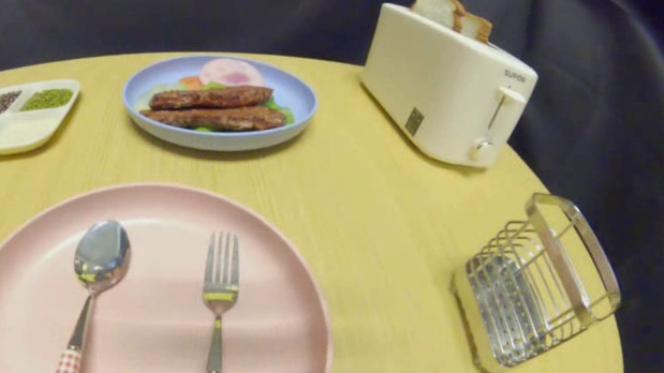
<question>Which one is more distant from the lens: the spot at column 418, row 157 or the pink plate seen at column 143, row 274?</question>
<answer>the spot at column 418, row 157</answer>
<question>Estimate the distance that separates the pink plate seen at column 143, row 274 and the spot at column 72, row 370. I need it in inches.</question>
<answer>3.2 inches</answer>
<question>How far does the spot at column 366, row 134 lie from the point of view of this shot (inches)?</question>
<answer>16.4 inches</answer>
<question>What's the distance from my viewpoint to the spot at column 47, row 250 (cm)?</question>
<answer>15.6 centimetres</answer>
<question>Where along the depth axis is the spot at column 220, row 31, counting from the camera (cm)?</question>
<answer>57.4 centimetres</answer>
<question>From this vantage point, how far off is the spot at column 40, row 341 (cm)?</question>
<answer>11.5 centimetres</answer>
